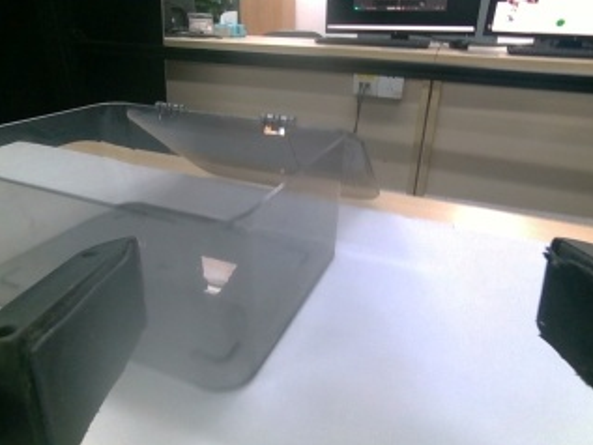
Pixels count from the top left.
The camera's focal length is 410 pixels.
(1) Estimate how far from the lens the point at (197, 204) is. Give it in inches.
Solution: 15.2
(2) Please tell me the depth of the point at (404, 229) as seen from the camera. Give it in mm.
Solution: 363
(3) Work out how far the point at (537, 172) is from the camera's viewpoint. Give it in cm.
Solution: 133.2
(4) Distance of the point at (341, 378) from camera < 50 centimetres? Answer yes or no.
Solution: Yes.
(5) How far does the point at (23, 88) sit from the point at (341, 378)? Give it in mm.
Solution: 1543
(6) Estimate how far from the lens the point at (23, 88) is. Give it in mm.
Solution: 1340
